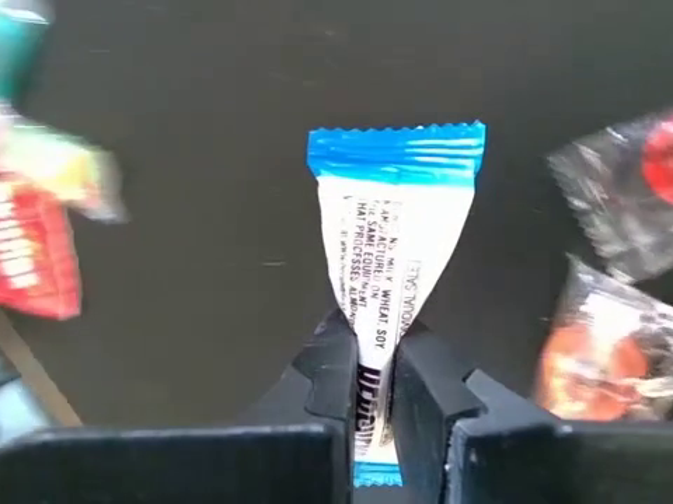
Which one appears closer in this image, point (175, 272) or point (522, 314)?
point (522, 314)

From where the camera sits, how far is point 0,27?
19.6 centimetres

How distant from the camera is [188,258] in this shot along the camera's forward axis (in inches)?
7.66

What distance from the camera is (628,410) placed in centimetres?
12.0

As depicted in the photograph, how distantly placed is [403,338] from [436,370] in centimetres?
1.5

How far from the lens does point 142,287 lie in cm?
21.5

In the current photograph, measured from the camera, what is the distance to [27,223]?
9.08 inches

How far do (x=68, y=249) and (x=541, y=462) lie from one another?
0.814 feet

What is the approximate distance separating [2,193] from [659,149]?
0.276 metres

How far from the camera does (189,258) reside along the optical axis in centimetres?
19.4

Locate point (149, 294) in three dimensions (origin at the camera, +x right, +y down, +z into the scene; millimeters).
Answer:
(-88, 20, 214)

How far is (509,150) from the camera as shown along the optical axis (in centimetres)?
12.6

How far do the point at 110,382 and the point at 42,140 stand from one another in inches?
5.25

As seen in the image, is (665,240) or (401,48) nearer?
(665,240)

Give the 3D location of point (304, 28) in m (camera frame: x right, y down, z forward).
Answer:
(-0.010, -0.070, 0.142)

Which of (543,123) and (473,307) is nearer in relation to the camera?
(543,123)

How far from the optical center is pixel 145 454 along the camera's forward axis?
34mm
